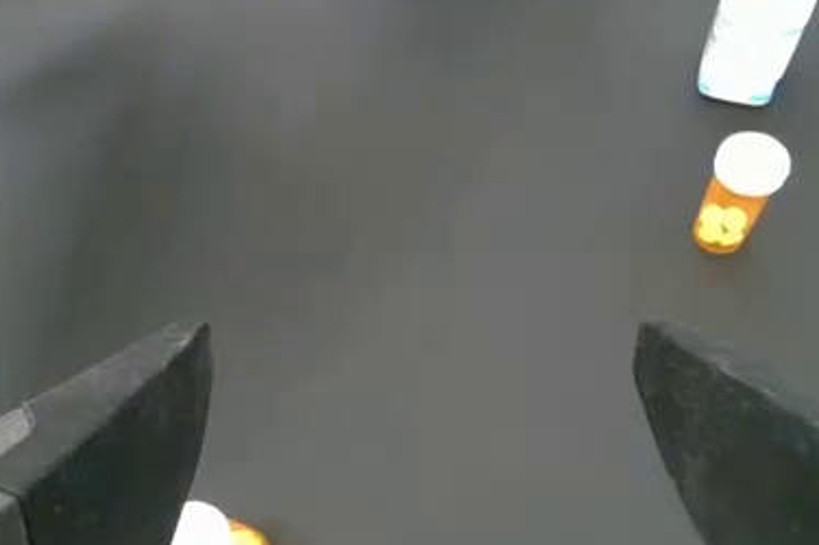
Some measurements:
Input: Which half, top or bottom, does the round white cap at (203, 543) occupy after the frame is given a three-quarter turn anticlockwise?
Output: top
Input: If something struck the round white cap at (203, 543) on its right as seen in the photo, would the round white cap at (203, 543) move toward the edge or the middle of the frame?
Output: the edge
